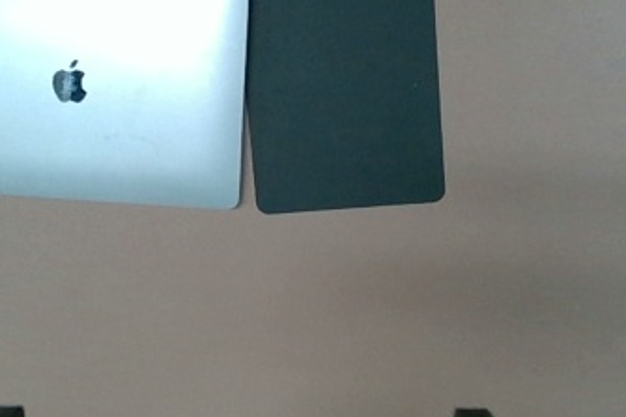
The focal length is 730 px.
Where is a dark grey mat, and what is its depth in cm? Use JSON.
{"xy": [348, 83], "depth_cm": 61.5}
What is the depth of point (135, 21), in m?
0.610
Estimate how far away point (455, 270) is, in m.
0.635
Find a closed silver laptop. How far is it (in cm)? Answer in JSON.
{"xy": [70, 77], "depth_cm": 62.1}
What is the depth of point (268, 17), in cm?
61.0
